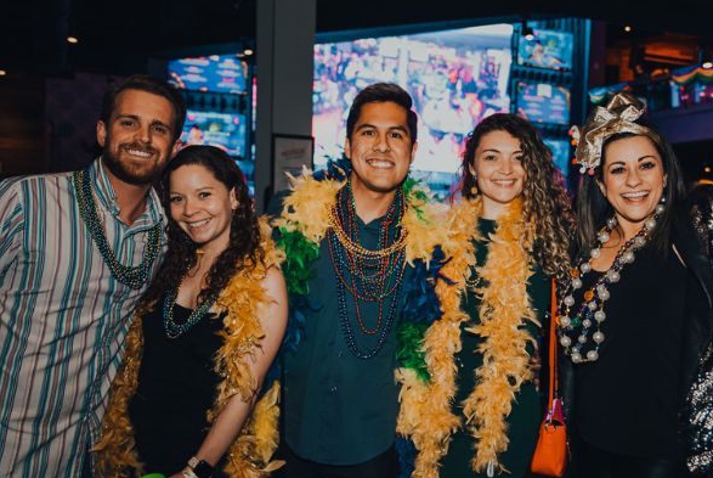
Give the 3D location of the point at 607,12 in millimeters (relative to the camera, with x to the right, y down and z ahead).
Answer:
(2741, -2457, 7144)

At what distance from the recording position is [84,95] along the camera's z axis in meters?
11.9

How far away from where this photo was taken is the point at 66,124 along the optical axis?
11742 mm

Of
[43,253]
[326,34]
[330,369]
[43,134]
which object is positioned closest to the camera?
[43,253]

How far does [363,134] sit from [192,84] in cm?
1050

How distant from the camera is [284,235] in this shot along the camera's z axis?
1.83 metres

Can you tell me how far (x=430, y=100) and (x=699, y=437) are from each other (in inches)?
413

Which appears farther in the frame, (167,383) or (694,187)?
(694,187)

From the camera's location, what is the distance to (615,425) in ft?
5.25

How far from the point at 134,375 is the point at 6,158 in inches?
404

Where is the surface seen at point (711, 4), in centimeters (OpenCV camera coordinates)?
(398, -262, 733)

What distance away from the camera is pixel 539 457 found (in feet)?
5.79

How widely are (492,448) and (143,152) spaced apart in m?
1.17

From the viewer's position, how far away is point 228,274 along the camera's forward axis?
1630 millimetres

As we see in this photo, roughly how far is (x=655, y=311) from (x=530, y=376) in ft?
1.28

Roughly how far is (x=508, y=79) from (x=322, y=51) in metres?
3.60

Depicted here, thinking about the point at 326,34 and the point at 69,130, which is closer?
the point at 326,34

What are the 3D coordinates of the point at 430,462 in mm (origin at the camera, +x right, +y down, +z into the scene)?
(203, 614, 1760)

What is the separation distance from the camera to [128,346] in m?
1.63

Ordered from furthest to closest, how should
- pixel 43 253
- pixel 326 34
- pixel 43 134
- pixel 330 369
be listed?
pixel 43 134 > pixel 326 34 > pixel 330 369 > pixel 43 253

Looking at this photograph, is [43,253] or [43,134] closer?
[43,253]

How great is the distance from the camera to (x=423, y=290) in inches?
70.1

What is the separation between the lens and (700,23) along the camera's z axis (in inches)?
296
